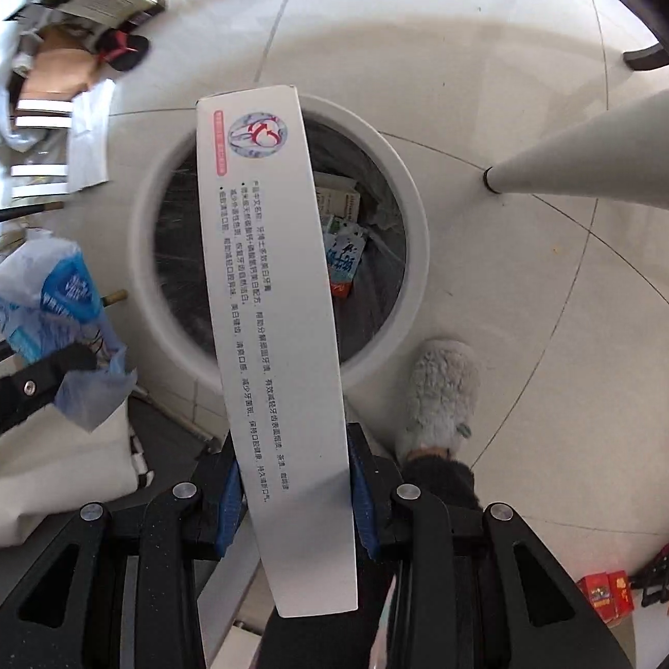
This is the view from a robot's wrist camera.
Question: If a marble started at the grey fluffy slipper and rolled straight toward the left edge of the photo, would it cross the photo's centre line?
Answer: yes

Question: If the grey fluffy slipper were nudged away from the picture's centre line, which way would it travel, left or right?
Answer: right

